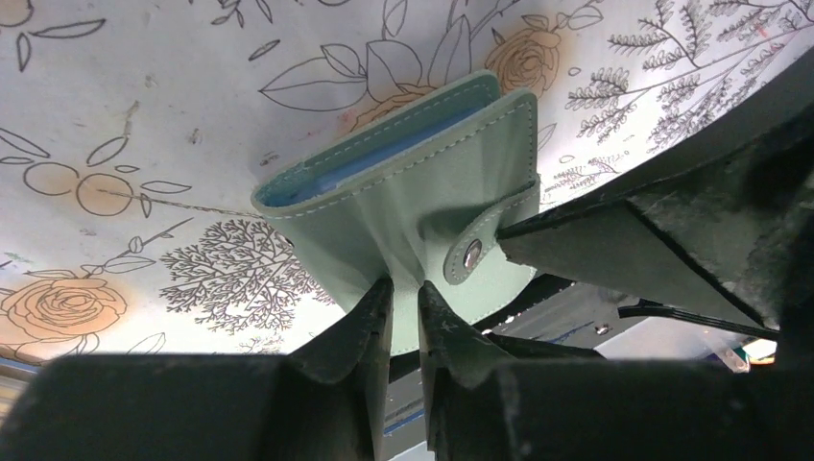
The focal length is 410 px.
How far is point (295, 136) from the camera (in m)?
0.107
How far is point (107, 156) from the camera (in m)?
0.092
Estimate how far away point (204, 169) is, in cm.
10.4
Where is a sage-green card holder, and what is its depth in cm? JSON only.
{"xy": [391, 206], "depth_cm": 11.6}
